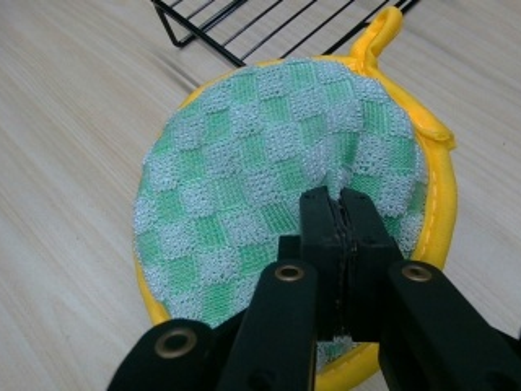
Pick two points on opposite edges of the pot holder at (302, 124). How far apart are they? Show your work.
Real size ~ 12.9 cm
Opposite edges: (136, 211), (446, 129)
Size in the image = sqrt((446 - 136)**2 + (211 - 129)**2) = 321 px
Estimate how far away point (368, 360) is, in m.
0.103
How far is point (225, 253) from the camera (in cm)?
12.1
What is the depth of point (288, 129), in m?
0.127
